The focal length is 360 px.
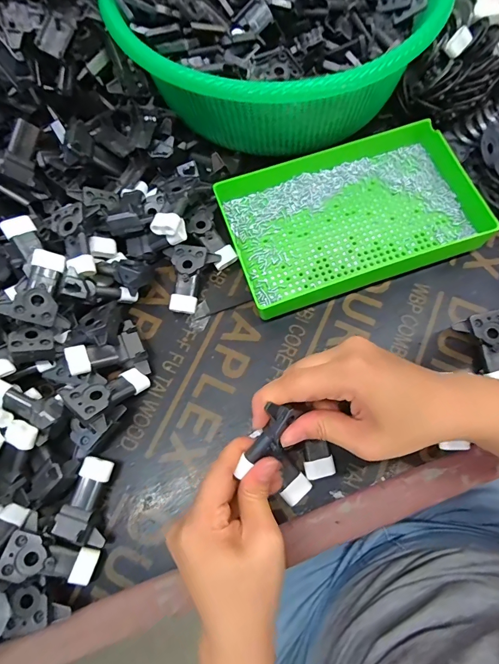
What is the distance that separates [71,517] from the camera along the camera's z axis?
0.296 metres

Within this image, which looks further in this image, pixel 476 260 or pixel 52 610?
pixel 476 260

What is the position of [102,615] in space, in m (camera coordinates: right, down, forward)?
(-0.115, 0.224, 0.279)

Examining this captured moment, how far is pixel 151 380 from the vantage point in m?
0.347

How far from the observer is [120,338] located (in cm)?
34.2

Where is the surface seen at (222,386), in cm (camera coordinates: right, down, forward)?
(-2.4, 5.3, 34.1)

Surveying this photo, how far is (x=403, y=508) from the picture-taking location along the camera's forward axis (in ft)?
0.932

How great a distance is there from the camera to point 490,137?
1.246 ft

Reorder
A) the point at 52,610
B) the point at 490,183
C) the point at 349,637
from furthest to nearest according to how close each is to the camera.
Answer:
the point at 490,183
the point at 349,637
the point at 52,610

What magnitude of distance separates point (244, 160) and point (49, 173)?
0.205 m

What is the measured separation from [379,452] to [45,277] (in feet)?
1.041

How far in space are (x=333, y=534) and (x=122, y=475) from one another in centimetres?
18.9

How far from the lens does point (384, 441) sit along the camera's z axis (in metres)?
0.208

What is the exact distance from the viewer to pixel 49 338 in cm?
32.8

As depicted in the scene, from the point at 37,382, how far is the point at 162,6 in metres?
0.355

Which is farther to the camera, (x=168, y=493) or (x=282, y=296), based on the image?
(x=282, y=296)

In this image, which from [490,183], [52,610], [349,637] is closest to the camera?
[52,610]

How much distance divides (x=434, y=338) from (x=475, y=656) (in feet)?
0.803

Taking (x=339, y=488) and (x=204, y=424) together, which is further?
(x=204, y=424)

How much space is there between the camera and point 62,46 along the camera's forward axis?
0.357 metres

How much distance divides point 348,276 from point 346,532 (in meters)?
0.232

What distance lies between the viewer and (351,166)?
39.4 cm

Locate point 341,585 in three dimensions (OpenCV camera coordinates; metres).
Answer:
(0.111, 0.304, 0.408)
